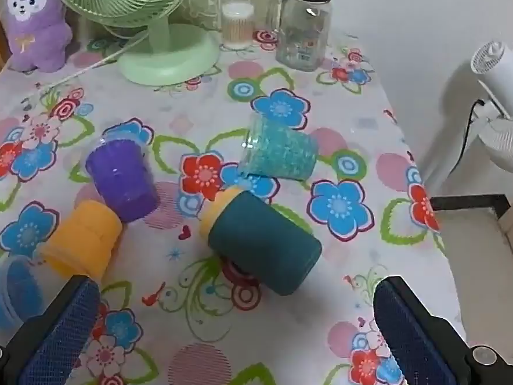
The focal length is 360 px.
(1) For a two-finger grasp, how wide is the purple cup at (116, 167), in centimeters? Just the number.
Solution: 5.9
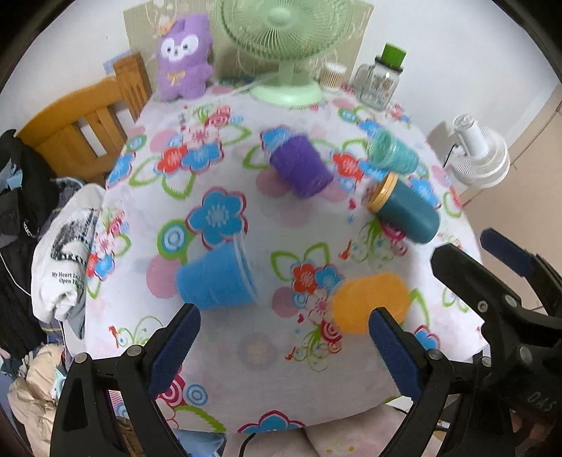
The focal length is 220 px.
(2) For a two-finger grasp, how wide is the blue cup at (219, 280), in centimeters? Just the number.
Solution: 5.5
